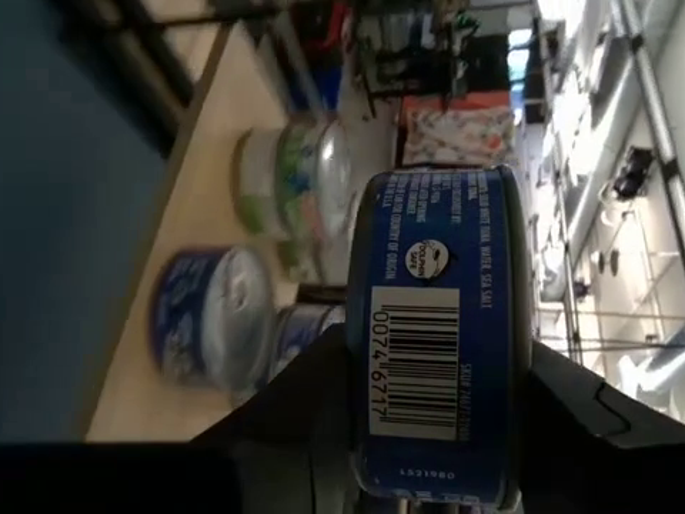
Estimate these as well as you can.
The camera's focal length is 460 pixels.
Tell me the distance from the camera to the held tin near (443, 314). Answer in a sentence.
From the viewpoint of this photo, the held tin near (443, 314) is 8.1 centimetres away.
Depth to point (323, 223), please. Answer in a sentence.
In camera coordinates, point (323, 223) has a depth of 32.2 centimetres.
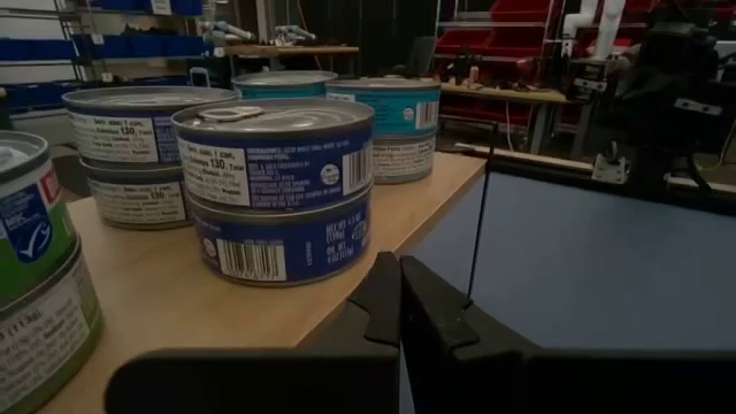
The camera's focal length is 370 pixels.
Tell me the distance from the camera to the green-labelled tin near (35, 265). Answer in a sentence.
From the viewpoint of this photo, the green-labelled tin near (35, 265) is 9.2 centimetres away.
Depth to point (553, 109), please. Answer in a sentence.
In camera coordinates, point (553, 109) has a depth of 295.0 centimetres.
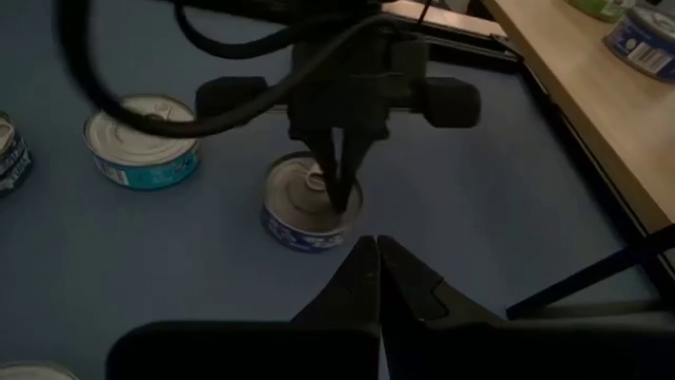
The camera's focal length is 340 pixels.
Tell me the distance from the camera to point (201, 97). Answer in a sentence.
From the viewpoint of this photo, point (201, 97) is 21.8 centimetres away.
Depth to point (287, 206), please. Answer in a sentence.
In camera coordinates, point (287, 206) has a depth of 27.4 centimetres.
